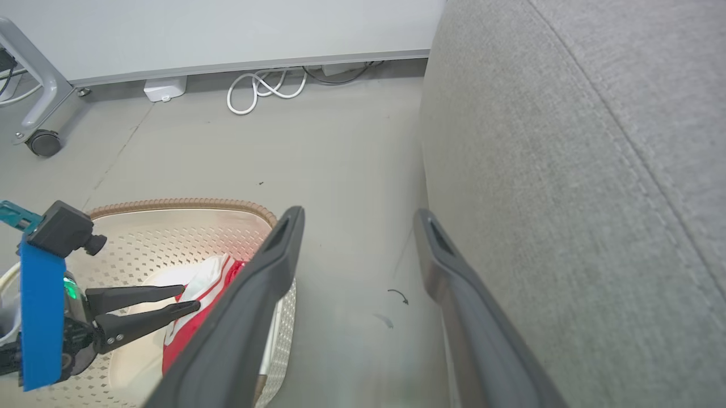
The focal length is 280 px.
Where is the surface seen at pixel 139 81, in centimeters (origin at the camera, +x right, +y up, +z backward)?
(-63.3, 34.5, -77.2)

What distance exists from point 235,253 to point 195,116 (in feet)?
1.469

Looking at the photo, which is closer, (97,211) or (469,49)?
(469,49)

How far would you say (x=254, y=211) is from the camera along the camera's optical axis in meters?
0.316

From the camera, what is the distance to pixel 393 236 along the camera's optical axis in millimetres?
458

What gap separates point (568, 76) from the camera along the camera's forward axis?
0.138 meters

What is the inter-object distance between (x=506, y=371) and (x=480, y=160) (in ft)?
0.516

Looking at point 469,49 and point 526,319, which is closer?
point 526,319

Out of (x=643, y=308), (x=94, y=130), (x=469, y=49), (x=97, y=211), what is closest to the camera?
(x=643, y=308)

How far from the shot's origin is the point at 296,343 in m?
0.376

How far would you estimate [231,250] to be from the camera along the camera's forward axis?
38.7 centimetres

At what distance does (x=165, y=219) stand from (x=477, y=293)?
38.3 centimetres

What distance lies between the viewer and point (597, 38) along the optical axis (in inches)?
5.39

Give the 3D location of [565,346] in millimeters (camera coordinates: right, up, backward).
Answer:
(82, -58, -107)

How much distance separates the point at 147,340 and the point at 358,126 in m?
0.518

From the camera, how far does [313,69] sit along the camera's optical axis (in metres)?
0.723

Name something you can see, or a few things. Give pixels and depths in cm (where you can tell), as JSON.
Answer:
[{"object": "seat", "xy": [566, 169], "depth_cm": 12.4}, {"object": "caster wheel", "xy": [42, 142]}, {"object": "basket", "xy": [181, 204], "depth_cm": 32.4}, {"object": "coiled white cable", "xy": [264, 88]}]

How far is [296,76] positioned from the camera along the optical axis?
0.721 m
